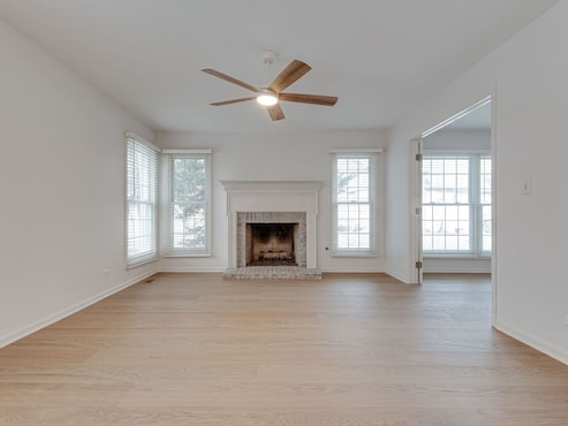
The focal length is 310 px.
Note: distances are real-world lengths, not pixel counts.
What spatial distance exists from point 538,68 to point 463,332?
2137mm

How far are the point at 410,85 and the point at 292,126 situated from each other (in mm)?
1906

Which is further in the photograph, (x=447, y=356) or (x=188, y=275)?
(x=188, y=275)

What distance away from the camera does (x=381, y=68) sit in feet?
10.5

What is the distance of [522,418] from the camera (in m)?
1.52

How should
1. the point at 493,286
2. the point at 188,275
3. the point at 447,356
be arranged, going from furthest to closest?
1. the point at 188,275
2. the point at 493,286
3. the point at 447,356

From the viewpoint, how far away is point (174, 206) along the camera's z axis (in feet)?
17.6

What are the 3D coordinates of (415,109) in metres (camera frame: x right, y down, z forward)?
(1.80, -1.42, 4.44)

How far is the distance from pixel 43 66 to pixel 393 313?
160 inches

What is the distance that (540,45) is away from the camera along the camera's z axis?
244 cm

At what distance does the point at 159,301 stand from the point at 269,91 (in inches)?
103

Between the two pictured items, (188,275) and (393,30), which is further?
(188,275)

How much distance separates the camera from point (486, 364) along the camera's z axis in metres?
2.09

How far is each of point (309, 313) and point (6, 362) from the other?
245 cm

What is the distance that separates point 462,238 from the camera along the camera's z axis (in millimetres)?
5533

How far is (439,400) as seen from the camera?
1654mm

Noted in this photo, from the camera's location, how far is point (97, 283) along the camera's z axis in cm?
348

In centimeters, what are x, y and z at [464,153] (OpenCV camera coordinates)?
(312, -102, 557)

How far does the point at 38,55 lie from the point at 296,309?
339 centimetres

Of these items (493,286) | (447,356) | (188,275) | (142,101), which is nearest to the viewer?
(447,356)

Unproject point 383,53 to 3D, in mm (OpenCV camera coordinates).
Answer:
(885, -1437, 2904)

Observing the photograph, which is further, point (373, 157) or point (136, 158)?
point (373, 157)

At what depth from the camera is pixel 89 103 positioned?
339 cm
